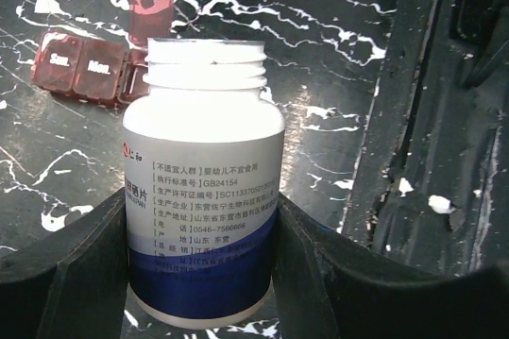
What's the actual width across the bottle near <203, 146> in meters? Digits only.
0.045

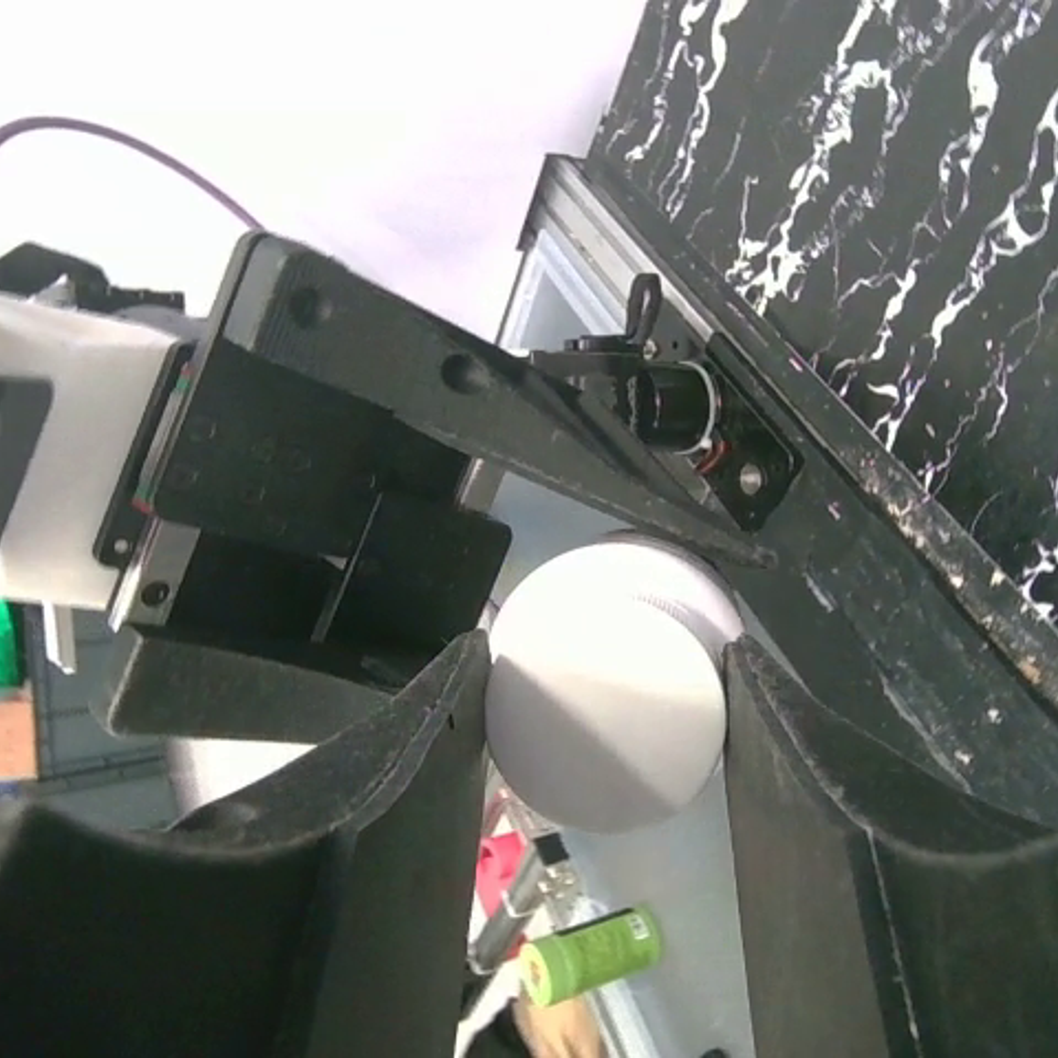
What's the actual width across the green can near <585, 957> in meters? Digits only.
0.049

